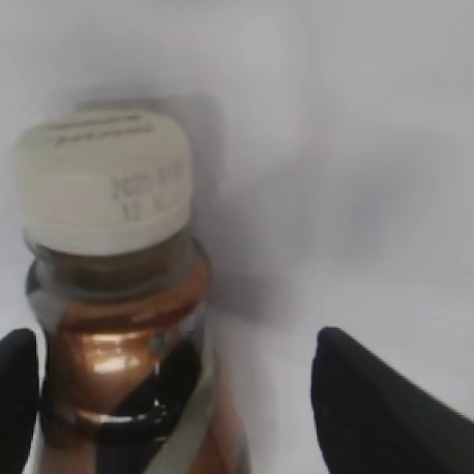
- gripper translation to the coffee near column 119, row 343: 0.011 m to the left, 0.018 m up, 0.018 m back
